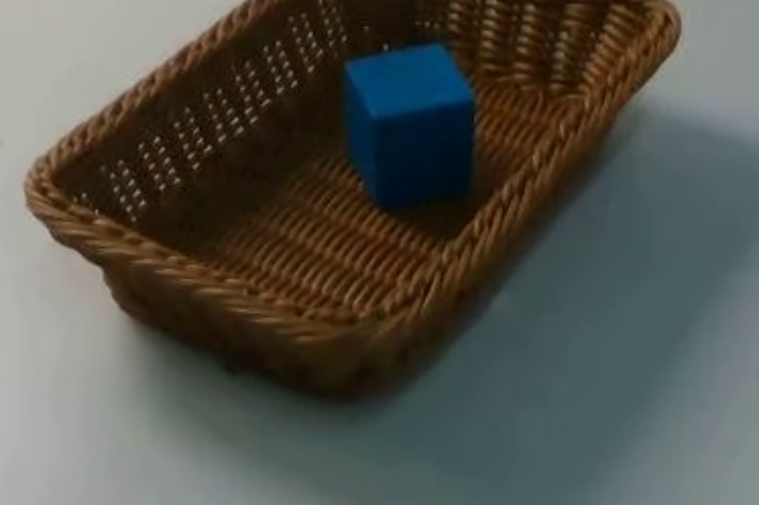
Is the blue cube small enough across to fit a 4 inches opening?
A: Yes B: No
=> A
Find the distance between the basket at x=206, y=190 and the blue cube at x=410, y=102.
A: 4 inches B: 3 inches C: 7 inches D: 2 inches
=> A
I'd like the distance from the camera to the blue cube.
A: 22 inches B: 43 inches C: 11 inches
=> A
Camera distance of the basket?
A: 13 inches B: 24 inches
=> B
